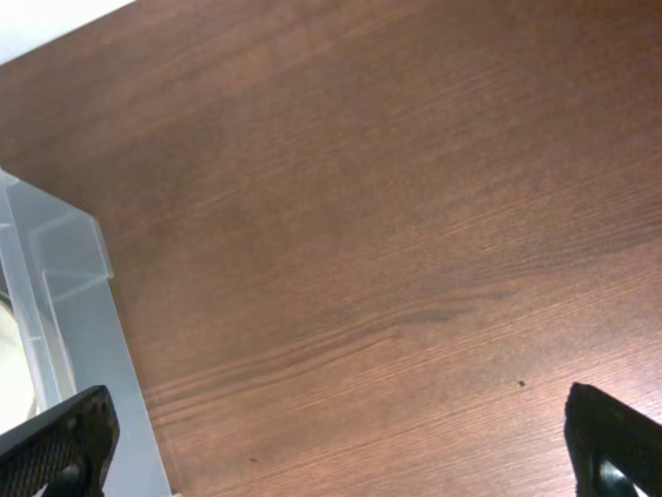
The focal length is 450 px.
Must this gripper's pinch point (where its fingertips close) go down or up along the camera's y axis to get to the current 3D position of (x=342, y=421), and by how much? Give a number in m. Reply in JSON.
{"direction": "down", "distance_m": 0.111}

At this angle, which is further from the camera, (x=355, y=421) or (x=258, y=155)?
(x=258, y=155)

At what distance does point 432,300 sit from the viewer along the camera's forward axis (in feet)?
1.247

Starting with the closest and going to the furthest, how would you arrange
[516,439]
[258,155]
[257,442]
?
[516,439] → [257,442] → [258,155]

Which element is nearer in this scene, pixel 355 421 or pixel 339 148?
pixel 355 421

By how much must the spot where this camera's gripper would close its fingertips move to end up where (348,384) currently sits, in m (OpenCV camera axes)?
(0.015, 0.081, 0.286)

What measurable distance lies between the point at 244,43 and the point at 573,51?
1.006 ft

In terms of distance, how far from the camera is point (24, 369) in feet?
1.309

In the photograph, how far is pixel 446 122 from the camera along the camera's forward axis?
0.401 m

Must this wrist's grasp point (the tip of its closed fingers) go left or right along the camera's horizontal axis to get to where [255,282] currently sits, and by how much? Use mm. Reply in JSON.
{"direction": "left", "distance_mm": 68}

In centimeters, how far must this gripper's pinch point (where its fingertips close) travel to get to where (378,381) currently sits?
29.5

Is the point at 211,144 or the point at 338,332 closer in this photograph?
the point at 338,332

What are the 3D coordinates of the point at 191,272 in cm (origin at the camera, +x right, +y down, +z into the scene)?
(-13.0, 2.3, 41.7)

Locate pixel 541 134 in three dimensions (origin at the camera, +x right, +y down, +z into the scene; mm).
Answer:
(183, -99, 387)

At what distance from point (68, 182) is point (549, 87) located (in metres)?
0.470

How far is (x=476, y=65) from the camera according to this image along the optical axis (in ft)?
1.327

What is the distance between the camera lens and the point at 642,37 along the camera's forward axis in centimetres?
38.5

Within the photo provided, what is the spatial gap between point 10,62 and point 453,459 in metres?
0.600

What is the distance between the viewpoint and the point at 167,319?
0.414m

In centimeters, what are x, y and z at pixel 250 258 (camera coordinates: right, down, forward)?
(-7.4, 1.0, 41.1)

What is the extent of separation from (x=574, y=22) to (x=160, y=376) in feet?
1.611

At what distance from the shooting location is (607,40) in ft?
1.278

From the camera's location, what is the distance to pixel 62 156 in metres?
0.458

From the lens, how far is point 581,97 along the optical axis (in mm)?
386

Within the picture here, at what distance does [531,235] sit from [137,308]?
0.361m

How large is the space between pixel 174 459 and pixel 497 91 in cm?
43.4

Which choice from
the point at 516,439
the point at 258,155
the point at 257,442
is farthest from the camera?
the point at 258,155
